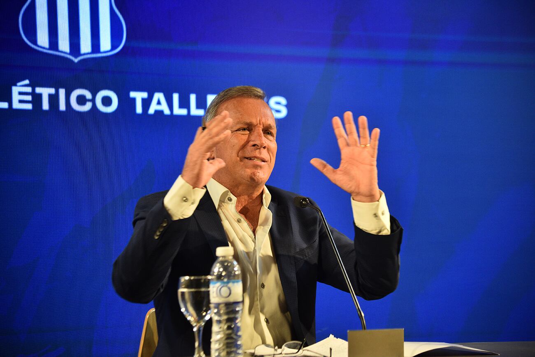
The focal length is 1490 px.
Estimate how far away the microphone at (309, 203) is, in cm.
309.8
